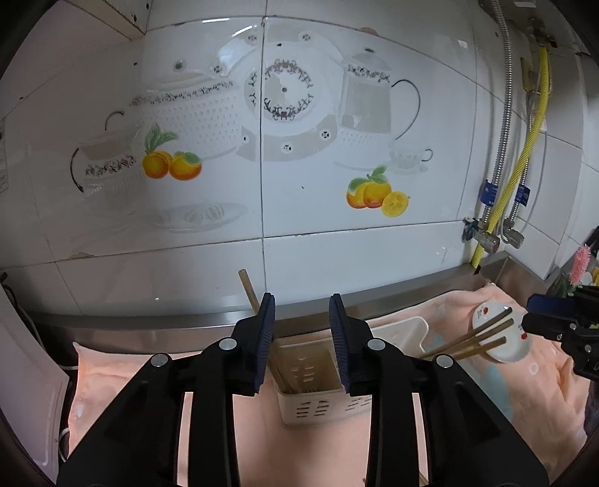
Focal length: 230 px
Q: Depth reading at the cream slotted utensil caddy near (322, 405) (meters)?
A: 0.203
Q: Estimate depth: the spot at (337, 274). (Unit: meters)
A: 0.322
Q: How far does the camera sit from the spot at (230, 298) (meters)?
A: 0.294
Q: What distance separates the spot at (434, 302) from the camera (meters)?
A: 0.385
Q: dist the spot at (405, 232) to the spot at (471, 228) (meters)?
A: 0.172
